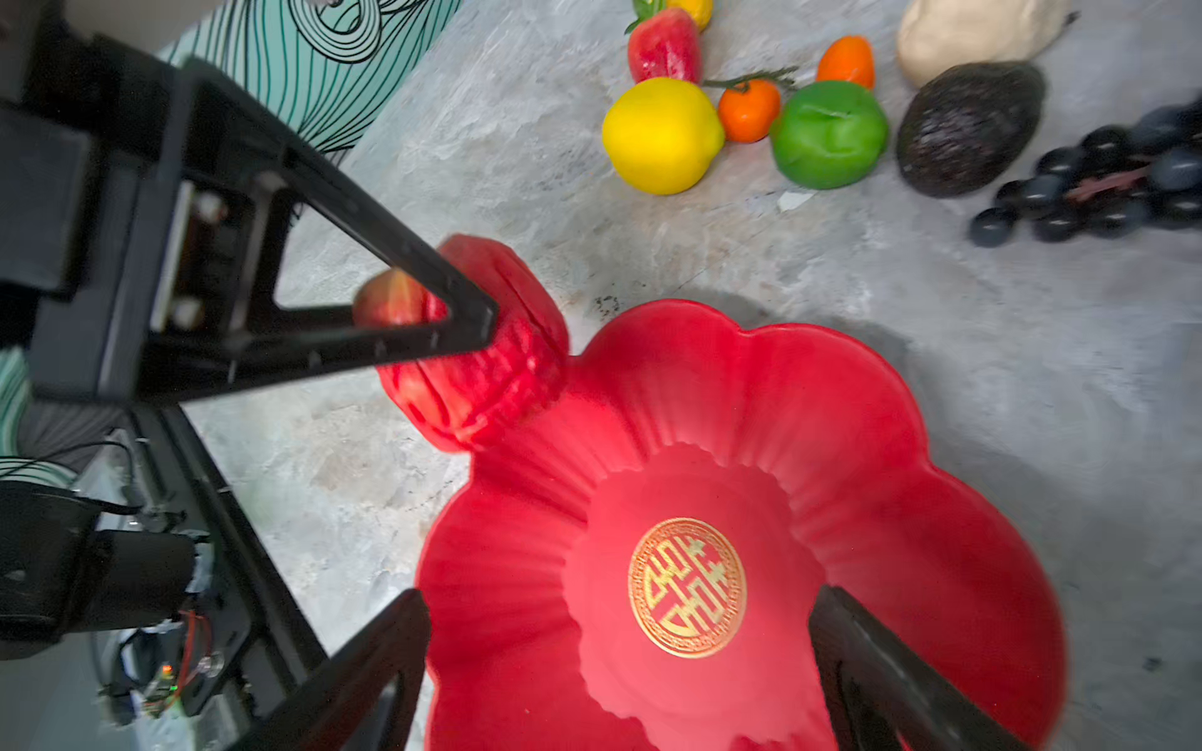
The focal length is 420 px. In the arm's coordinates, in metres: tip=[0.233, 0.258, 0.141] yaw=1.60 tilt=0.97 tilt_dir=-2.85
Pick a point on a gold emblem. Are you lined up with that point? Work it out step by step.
Gold emblem: at (686, 582)
Spot straight below the gripper: (711, 598)
Offset right in the image ≈ -0.012 m
Offset up in the image ≈ 0.006 m
Image right, in the arm's axes = (cos(yaw), sin(yaw)) = (cos(1.60), sin(1.60)) = (-0.029, 1.000)
Image up, in the arm's axes = (-sin(yaw), cos(yaw)) = (-1.000, -0.029)
Move = offset right × image right + offset up × image up = -0.012 × (-0.029, 1.000) + 0.006 × (-1.000, -0.029) = (-0.006, -0.012) m
Goal = tip + move = (0.233, 0.258) + (-0.006, -0.012) = (0.227, 0.246) m
Distance to move = √((-0.006)² + (-0.012)²) = 0.013 m
Lined up (within 0.02 m)? 0.013 < 0.02, so yes
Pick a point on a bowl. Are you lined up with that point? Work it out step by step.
Bowl: at (724, 475)
Spot straight below the gripper: (711, 598)
Offset right in the image ≈ 0.013 m
Offset up in the image ≈ 0.055 m
Image right, in the arm's axes = (cos(yaw), sin(yaw)) = (cos(1.60), sin(1.60)) = (-0.029, 1.000)
Image up, in the arm's axes = (-sin(yaw), cos(yaw)) = (-1.000, -0.029)
Move = offset right × image right + offset up × image up = 0.013 × (-0.029, 1.000) + 0.055 × (-1.000, -0.029) = (-0.055, 0.011) m
Goal = tip + move = (0.233, 0.258) + (-0.055, 0.011) = (0.178, 0.269) m
Distance to move = √((-0.055)² + 0.011²) = 0.056 m
Lined up (within 0.02 m)? 0.056 ≥ 0.02, so no
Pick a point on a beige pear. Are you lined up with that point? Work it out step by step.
Beige pear: at (953, 32)
Spot straight below the gripper: (711, 598)
Offset right in the image ≈ 0.162 m
Offset up in the image ≈ 0.249 m
Image right, in the arm's axes = (cos(yaw), sin(yaw)) = (cos(1.60), sin(1.60)) = (-0.029, 1.000)
Image up, in the arm's axes = (-sin(yaw), cos(yaw)) = (-1.000, -0.029)
Move = offset right × image right + offset up × image up = 0.162 × (-0.029, 1.000) + 0.249 × (-1.000, -0.029) = (-0.254, 0.155) m
Goal = tip + move = (0.233, 0.258) + (-0.254, 0.155) = (-0.021, 0.413) m
Distance to move = √((-0.254)² + 0.155²) = 0.298 m
Lined up (within 0.02 m)? 0.298 ≥ 0.02, so no
